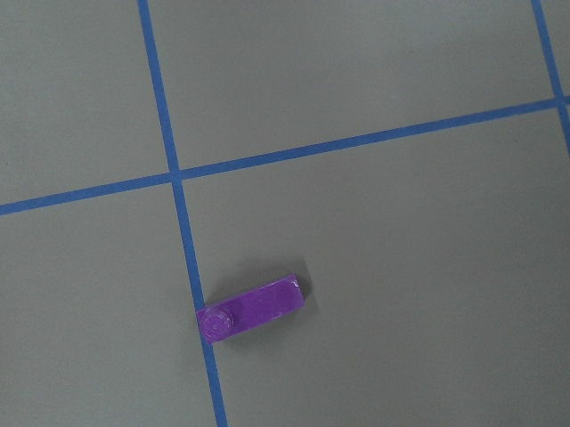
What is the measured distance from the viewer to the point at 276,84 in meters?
0.414

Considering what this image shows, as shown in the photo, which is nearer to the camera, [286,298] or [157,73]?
[286,298]

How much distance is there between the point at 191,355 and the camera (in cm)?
39.5

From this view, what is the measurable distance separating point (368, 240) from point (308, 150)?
107mm

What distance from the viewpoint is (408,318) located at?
1.325 feet

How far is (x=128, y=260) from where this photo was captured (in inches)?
15.70

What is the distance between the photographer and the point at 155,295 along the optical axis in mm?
398

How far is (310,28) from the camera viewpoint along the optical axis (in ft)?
1.373

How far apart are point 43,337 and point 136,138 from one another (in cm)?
21.0

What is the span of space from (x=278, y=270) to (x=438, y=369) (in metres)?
0.183

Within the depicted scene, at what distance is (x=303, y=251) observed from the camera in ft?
1.328

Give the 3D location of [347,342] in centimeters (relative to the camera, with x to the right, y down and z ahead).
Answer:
(6.0, 12.3, 40.1)

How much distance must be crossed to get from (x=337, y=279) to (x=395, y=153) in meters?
0.139

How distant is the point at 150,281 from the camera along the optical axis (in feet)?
1.307

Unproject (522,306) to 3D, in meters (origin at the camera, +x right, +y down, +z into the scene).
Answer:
(0.234, 0.089, 0.408)

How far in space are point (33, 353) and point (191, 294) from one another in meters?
0.159

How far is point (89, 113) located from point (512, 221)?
43.2 cm

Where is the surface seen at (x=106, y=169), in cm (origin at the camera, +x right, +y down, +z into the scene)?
(-17.4, -4.5, 40.3)

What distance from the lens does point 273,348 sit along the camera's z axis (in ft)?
1.307

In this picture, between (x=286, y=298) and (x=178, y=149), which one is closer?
(x=286, y=298)

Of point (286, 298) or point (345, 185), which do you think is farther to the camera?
point (345, 185)
